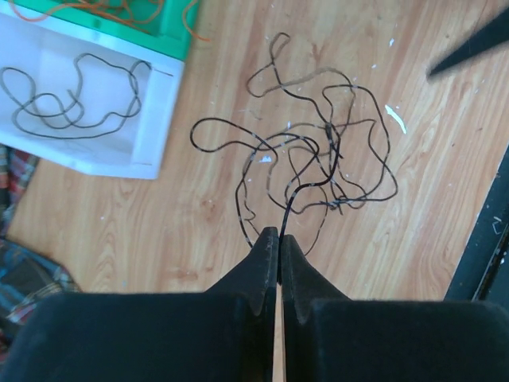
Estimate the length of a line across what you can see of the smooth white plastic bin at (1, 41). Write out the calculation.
Real size ~ 12.0 cm
Edge pixels: (36, 154), (79, 25)
Size in pixels = sqrt((79 - 36)**2 + (154 - 25)**2) = 136 px
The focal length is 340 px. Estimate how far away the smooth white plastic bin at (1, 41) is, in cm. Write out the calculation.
Depth = focal length * real size / size in pixels = 340 * 12.0 / 136 = 30.0 cm
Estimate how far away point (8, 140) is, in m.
0.309
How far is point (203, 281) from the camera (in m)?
0.401
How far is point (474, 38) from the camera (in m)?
0.111
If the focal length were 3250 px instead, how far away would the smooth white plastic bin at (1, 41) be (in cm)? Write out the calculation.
Depth = focal length * real size / size in pixels = 3250 * 12.0 / 136 = 286.8 cm
